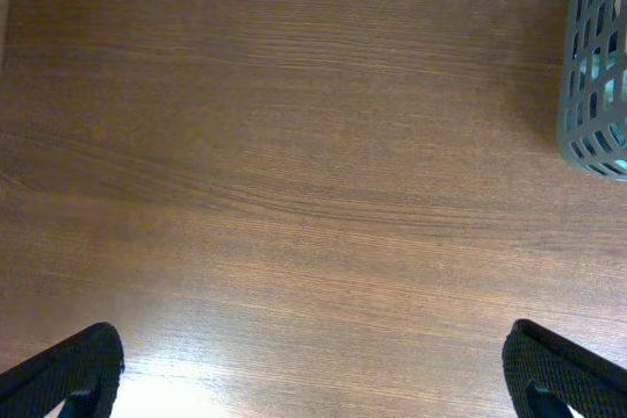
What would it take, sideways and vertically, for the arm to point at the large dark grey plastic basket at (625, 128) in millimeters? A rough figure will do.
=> Right by 203 mm, up by 11 mm
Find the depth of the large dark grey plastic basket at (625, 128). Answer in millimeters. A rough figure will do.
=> Around 251 mm
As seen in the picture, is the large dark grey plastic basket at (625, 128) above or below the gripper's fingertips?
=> Above
